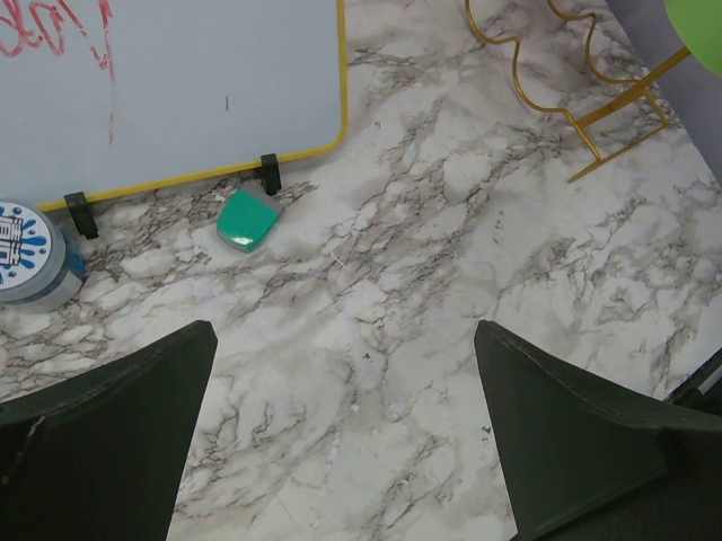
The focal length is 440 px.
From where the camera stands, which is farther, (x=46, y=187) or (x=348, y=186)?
(x=348, y=186)

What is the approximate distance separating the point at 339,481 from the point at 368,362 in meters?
0.103

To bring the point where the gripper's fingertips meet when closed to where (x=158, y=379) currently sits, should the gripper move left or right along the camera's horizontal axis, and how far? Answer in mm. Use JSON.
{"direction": "left", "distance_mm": 45}

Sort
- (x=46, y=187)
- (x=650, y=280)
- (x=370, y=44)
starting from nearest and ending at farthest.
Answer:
(x=46, y=187) → (x=370, y=44) → (x=650, y=280)

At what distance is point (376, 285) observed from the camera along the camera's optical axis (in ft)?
1.392

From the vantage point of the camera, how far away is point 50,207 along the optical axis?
1.076 ft

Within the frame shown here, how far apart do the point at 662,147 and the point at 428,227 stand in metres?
0.402

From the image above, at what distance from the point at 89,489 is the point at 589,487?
91mm

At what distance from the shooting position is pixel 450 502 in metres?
0.394

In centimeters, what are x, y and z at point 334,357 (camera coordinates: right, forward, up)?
(-2.7, 39.5, -7.3)

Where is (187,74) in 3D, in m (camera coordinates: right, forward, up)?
(-0.130, 0.323, 0.148)

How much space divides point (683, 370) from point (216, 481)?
1.725 feet

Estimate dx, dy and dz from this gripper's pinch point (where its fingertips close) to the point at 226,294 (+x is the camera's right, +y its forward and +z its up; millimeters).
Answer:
(-112, 230, 3)

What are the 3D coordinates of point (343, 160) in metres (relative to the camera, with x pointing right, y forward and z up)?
(-0.022, 0.448, 0.117)

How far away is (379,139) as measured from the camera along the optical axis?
1.536 feet

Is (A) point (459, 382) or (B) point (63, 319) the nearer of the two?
(B) point (63, 319)

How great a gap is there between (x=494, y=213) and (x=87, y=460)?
0.464m

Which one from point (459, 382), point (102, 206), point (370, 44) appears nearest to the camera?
point (102, 206)

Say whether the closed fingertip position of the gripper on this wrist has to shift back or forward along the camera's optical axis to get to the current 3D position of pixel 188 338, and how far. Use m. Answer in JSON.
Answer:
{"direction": "back", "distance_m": 0.020}

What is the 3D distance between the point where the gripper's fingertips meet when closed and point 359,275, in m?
0.273

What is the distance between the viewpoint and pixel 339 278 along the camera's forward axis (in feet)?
1.360

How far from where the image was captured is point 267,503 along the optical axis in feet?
1.145

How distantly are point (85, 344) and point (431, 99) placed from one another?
42.1cm

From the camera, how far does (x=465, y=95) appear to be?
0.520m

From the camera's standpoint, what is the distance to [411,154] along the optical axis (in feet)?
1.558

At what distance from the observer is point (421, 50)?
1.698 ft

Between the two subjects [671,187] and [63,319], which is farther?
[671,187]
